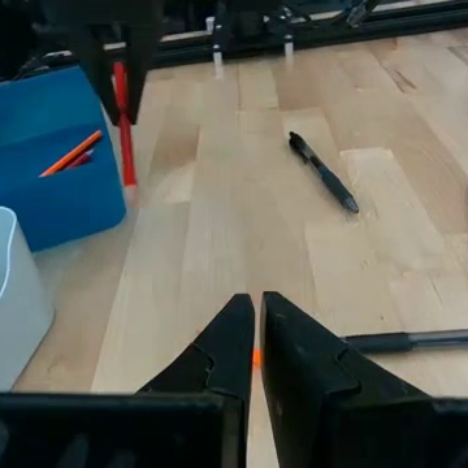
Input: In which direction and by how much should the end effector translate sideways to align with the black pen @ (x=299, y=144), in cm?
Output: 6.7 to the right
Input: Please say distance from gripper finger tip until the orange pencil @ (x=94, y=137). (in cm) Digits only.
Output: 41.9
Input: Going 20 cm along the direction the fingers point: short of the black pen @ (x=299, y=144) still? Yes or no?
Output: yes
